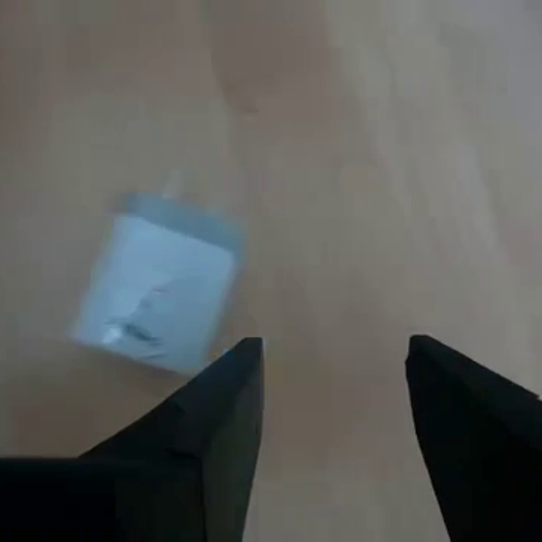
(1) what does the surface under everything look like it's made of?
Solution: wood, or a wood-look finish
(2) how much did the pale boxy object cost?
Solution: I can't tell its price from a photo.
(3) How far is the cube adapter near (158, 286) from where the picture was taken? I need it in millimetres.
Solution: 145 mm
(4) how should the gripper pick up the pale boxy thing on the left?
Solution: grip opposite sides, gently
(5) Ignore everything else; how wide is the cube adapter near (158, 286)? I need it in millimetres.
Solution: 40 mm
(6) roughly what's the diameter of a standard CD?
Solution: 12 cm
